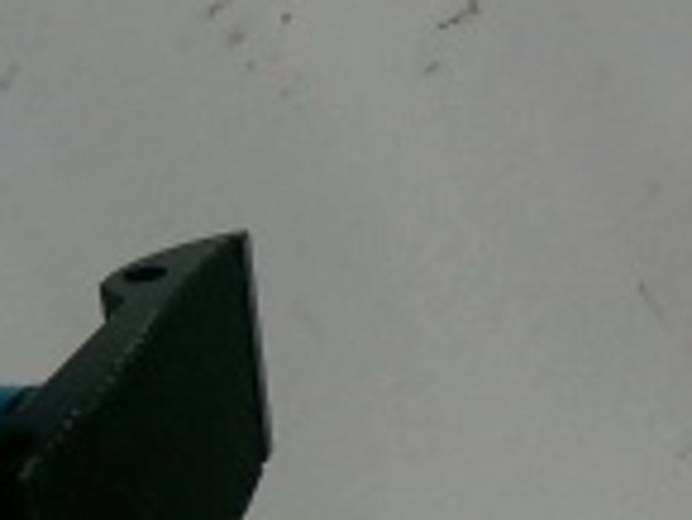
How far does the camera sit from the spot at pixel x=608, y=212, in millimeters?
277 millimeters.
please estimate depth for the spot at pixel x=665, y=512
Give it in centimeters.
26.9 centimeters.
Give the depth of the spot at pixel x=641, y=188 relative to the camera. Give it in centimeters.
27.6 centimeters.
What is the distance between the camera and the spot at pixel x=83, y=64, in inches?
12.5 inches.
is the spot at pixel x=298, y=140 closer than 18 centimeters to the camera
No.
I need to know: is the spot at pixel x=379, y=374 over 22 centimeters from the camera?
Yes.
